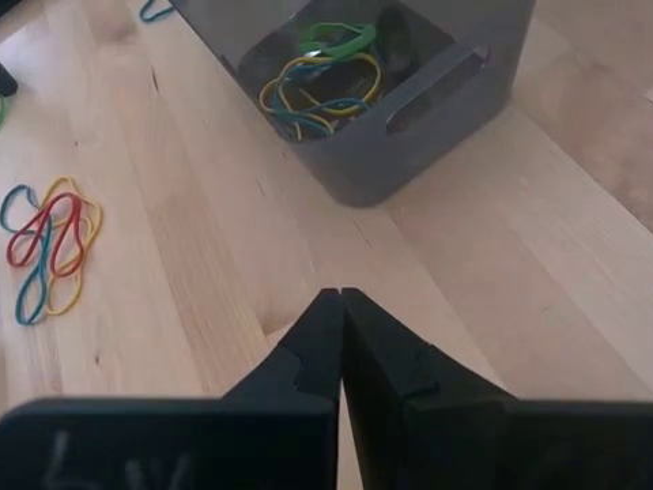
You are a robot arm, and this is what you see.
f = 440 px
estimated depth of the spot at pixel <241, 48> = 33.1 cm
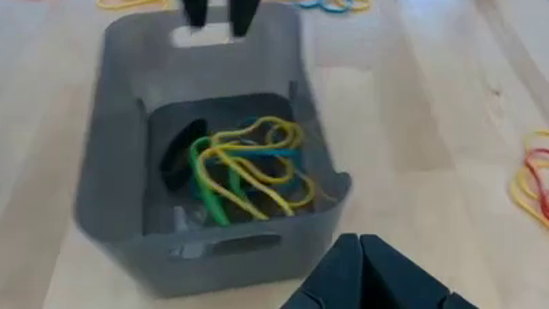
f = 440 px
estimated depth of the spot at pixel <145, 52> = 34.5 cm
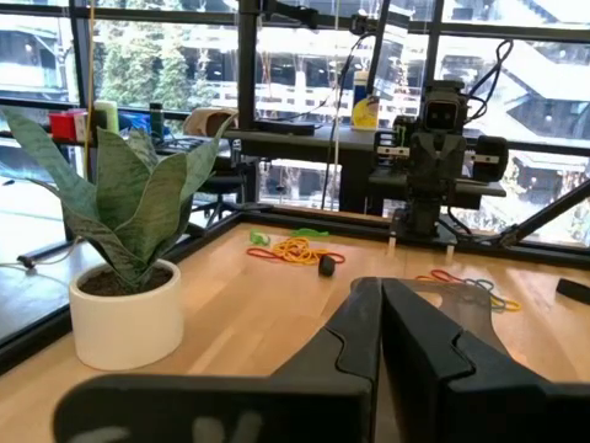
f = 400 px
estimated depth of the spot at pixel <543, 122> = 200.0 cm
